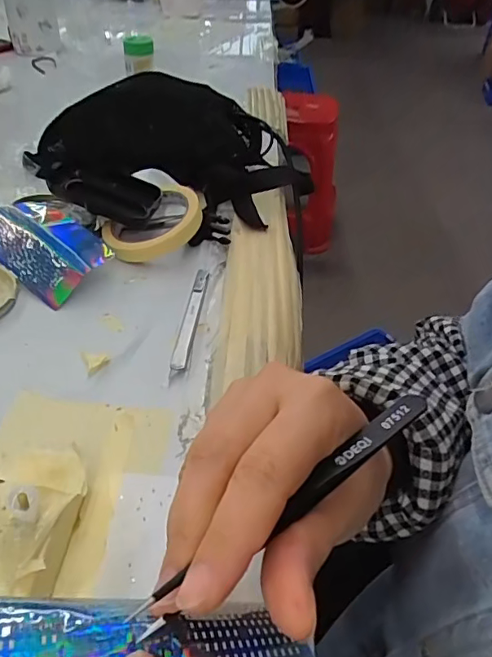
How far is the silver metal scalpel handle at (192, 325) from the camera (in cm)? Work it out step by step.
Opposite edges: (203, 269), (170, 381)
Actual size ≈ 9.5 cm
Apparent size = √((203 - 170)² + (381 - 269)²) = 117 px
Focal length ≈ 500 px
Distance = focal length · actual size / apparent size = 500 · 9.5 / 117 = 40.6 cm
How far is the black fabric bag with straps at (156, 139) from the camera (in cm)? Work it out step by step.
Opposite edges: (23, 161), (312, 179)
Actual size ≈ 33.2 cm
Apparent size = √((312 - 23)² + (179 - 161)²) = 290 px
Distance = focal length · actual size / apparent size = 500 · 33.2 / 290 = 57.2 cm
